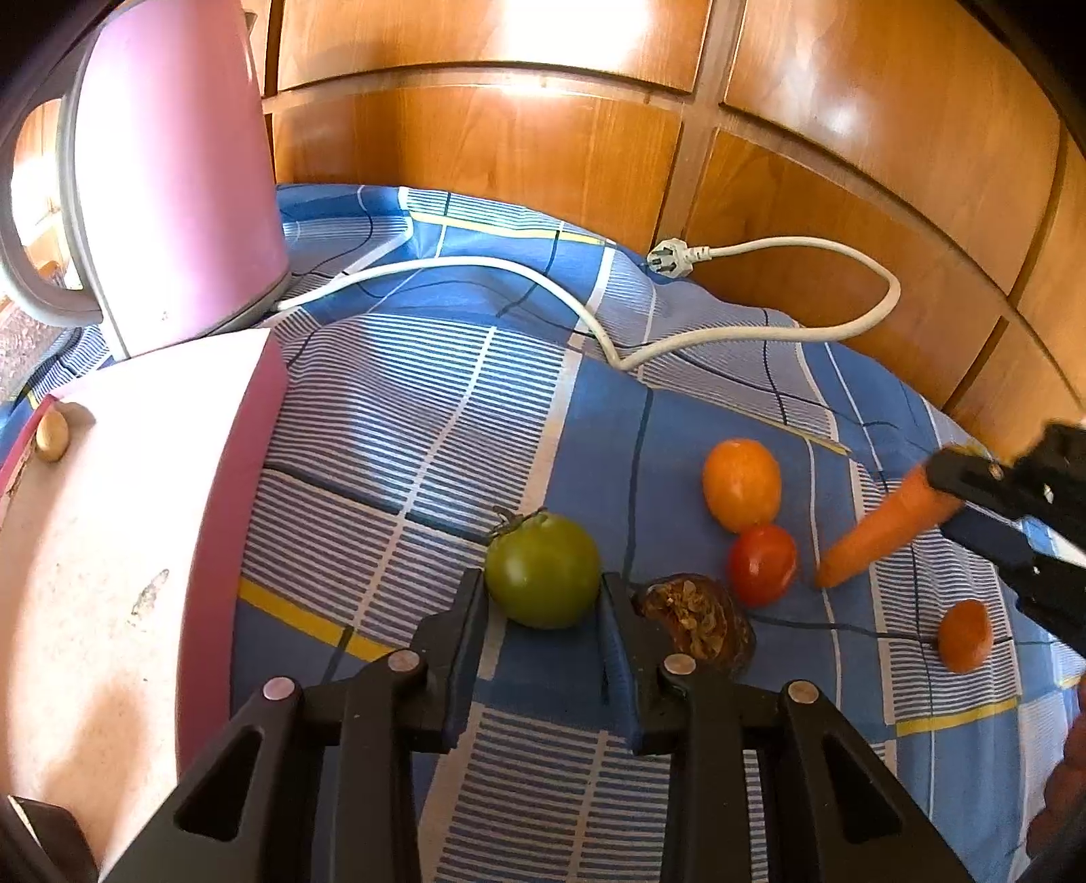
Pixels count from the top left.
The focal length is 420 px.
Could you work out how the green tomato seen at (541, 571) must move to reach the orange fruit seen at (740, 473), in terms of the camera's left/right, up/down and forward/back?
right 7.6 centimetres, then up 2.4 centimetres, then forward 4.3 centimetres
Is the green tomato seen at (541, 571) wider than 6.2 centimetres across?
no
